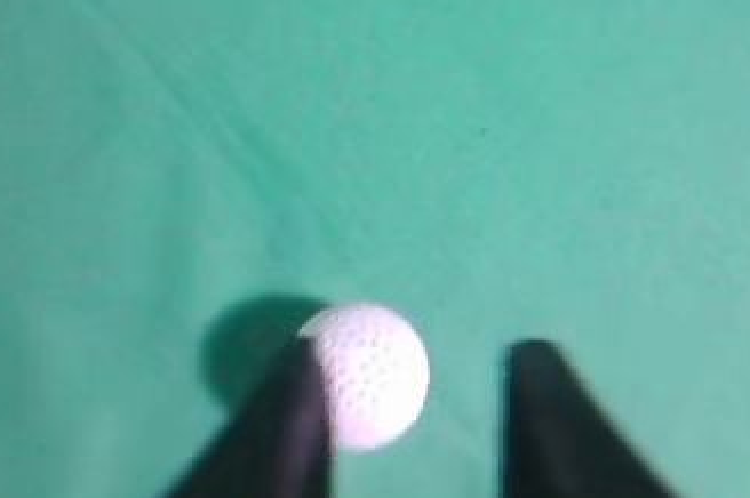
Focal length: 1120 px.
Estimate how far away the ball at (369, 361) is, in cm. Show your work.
True size ≈ 3.8 cm
Edge pixels: (352, 305), (393, 438)
Apparent size = √((393 - 352)² + (438 - 305)²) = 139 px
Distance = focal length · true size / apparent size = 1120 · 3.8 / 139 = 30.6 cm
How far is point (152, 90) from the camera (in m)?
0.36
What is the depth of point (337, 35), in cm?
36.9
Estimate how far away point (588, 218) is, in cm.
35.4
